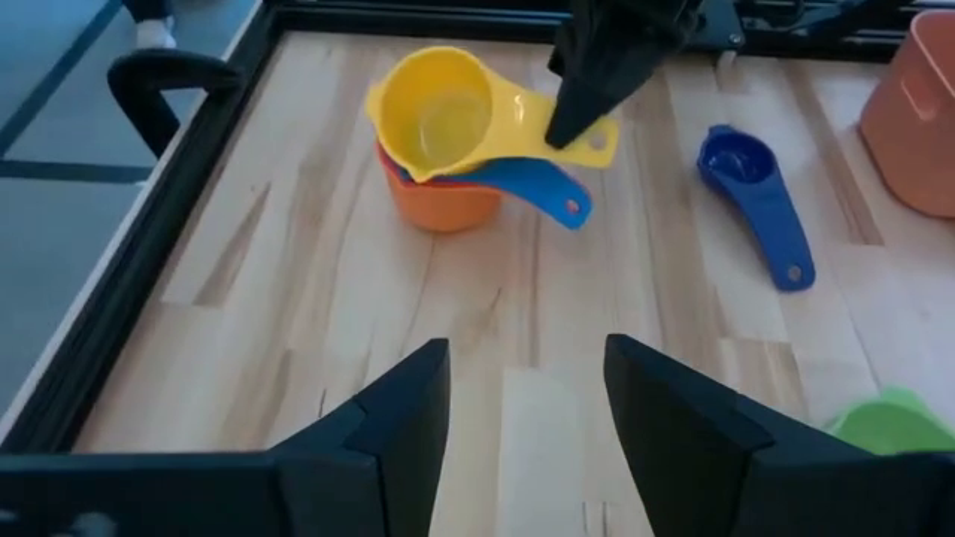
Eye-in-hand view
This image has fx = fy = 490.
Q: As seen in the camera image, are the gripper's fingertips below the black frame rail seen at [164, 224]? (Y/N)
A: Y
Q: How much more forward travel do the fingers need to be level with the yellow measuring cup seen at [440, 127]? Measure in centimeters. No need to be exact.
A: 22cm
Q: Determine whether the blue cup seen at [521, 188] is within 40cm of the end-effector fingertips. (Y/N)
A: Y
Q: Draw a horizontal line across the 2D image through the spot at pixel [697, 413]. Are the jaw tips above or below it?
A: above
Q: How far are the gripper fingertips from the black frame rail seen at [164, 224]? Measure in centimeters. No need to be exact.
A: 31cm
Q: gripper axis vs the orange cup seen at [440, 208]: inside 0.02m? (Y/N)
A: N
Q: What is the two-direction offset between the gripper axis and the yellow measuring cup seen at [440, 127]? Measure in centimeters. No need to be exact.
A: 4cm to the left; 4cm up
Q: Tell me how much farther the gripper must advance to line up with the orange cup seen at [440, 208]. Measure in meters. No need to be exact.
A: 0.20m
